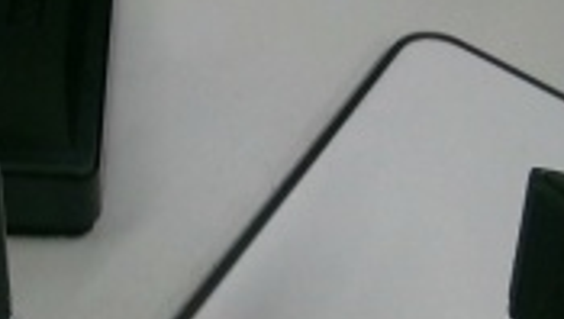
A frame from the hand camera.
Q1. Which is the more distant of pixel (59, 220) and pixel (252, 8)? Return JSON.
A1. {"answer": "pixel (252, 8)"}

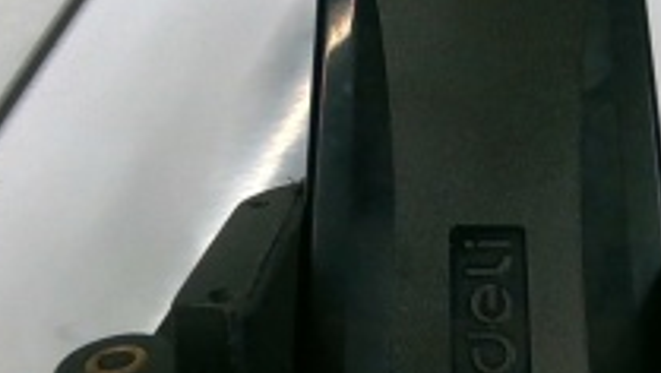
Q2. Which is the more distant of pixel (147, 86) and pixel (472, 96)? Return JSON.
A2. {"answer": "pixel (147, 86)"}

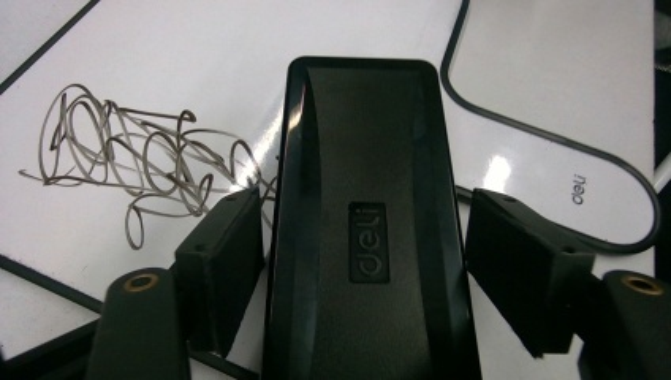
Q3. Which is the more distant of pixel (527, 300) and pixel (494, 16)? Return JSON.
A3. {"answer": "pixel (494, 16)"}

